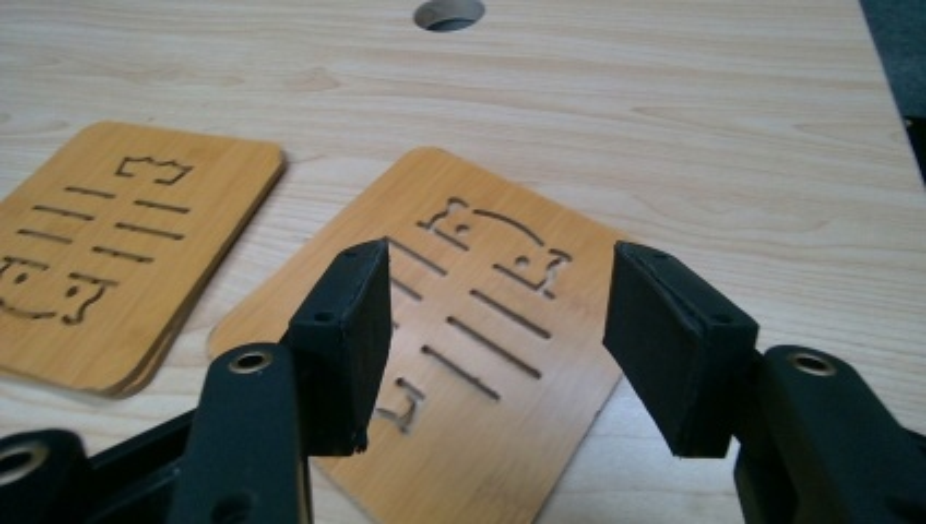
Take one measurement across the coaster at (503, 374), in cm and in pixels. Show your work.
Real size ≈ 14.3 cm
Edges: (326, 470), (585, 216)
Size in the image = √((585 − 326)² + (470 − 216)²) = 363 px
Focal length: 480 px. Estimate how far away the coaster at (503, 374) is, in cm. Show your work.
Depth = focal length × real size / size in the image = 480 × 14.3 / 363 = 18.9 cm
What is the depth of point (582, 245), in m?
0.20
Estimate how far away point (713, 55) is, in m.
0.27
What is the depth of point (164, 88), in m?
0.31
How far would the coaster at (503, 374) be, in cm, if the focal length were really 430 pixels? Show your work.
Depth = focal length × real size / size in the image = 430 × 14.3 / 363 = 16.9 cm
